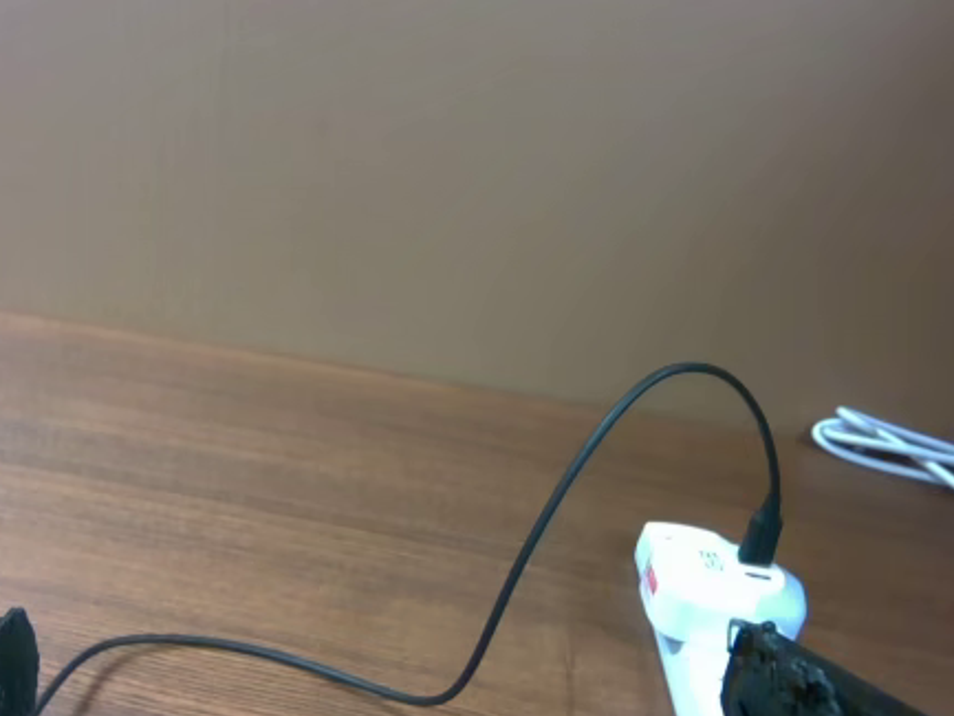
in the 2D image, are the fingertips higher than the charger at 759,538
No.
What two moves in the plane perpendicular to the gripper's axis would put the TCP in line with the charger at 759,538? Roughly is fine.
Go 7 inches to the right and 5 inches down.
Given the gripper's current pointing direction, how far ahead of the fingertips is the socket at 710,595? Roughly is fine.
7 inches in the pointing direction.
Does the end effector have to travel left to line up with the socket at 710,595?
no
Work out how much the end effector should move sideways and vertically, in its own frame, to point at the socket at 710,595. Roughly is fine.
To center the socket at 710,595 on the tool axis, the gripper moves 6 inches to the right and 6 inches down.
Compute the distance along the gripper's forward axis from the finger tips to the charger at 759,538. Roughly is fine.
Approx. 8 inches.
